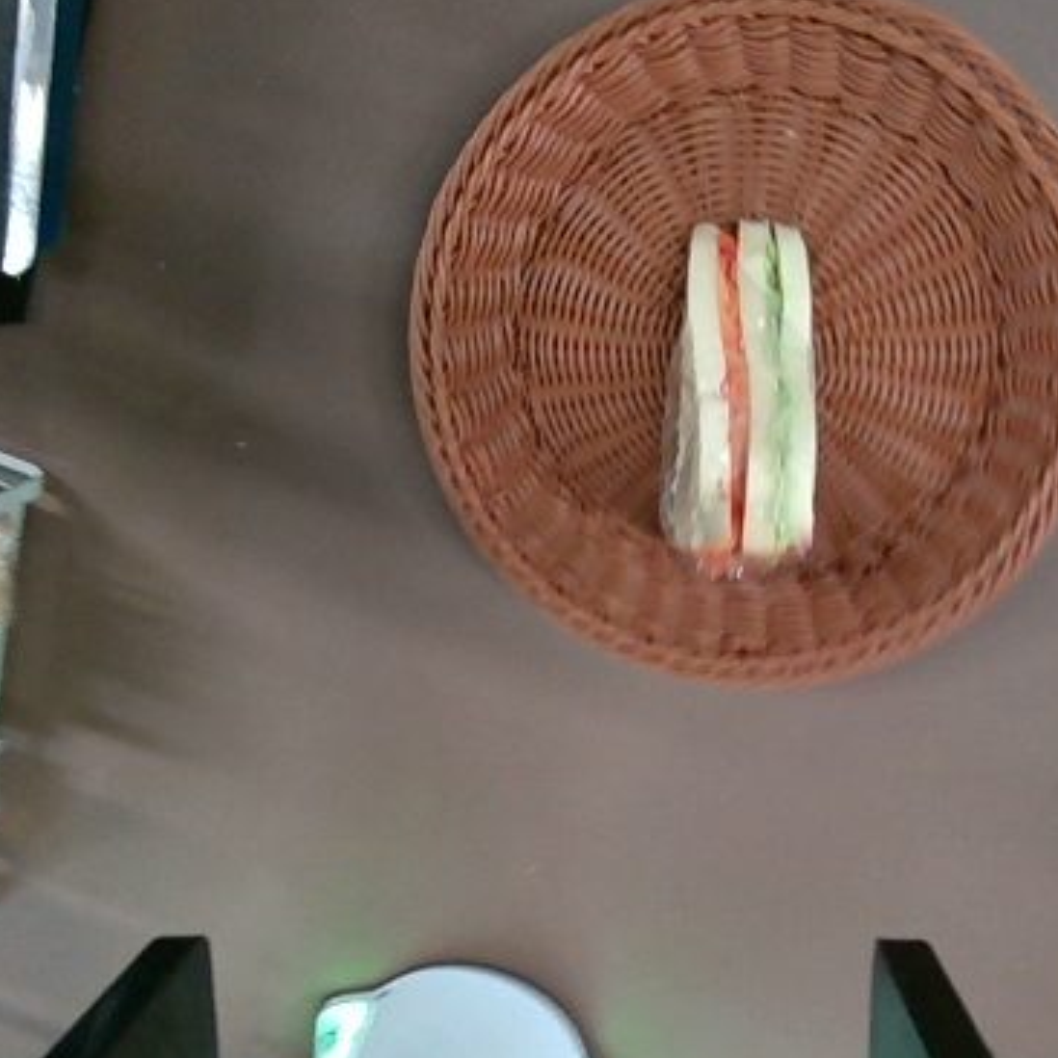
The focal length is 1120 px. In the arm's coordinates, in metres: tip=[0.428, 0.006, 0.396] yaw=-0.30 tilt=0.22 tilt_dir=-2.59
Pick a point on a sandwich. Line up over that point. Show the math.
Sandwich: pixel (738, 435)
Where the gripper would land: (704, 494)
Gap right in the image ≈ 0.011 m
Gap up in the image ≈ 0.020 m
Image right, in the arm's axes = (cos(yaw), sin(yaw)) = (cos(-0.30), sin(-0.30)) = (0.955, -0.296)
Image up, in the arm's axes = (-sin(yaw), cos(yaw)) = (0.296, 0.955)
Move = gap right × image right + gap up × image up = 0.011 × (0.955, -0.296) + 0.020 × (0.296, 0.955) = (0.016, 0.016) m
New position = tip + move = (0.428, 0.006) + (0.016, 0.016) = (0.444, 0.022) m
Length of the move = √(0.016² + 0.016²) = 0.023 m
Already lined up (within 0.02 m)? 0.023 ≥ 0.02, so no
